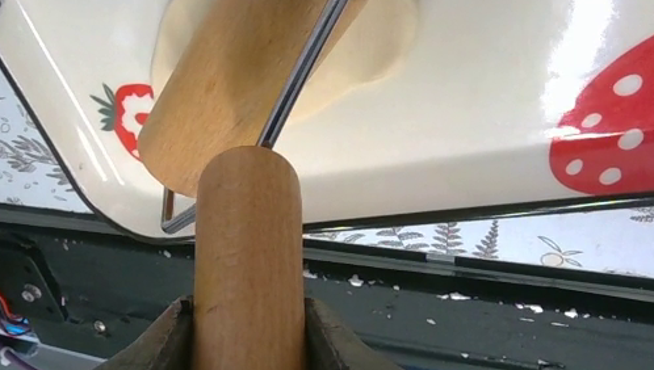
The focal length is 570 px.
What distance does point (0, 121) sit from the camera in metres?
0.305

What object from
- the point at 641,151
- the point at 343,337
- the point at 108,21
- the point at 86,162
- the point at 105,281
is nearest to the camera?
the point at 343,337

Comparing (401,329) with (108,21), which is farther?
(401,329)

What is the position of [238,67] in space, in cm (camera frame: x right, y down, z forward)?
(-2.8, -3.6, 17.8)

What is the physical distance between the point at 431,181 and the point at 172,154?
111 mm

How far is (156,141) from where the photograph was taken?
0.200 meters

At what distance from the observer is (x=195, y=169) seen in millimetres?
200

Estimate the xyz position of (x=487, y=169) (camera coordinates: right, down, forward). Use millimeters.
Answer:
(63, -5, 240)

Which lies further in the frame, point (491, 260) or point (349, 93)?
point (491, 260)

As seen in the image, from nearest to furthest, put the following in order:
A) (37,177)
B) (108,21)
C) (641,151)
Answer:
(641,151) < (108,21) < (37,177)

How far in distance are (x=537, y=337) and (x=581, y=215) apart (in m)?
0.073

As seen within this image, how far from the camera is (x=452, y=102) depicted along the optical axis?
0.228 m

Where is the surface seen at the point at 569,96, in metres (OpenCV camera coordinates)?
(0.084, -0.030, 0.215)

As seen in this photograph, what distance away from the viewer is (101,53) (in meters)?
0.257

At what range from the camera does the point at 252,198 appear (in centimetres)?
13.9

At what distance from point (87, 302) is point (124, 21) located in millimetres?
222

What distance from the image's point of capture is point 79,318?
391 millimetres

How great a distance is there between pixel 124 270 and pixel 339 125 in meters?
0.187

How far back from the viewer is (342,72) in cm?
23.0

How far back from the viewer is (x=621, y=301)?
0.260 meters

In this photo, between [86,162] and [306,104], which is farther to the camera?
[86,162]

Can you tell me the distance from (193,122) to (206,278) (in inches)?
3.10

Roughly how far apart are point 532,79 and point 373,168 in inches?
2.81
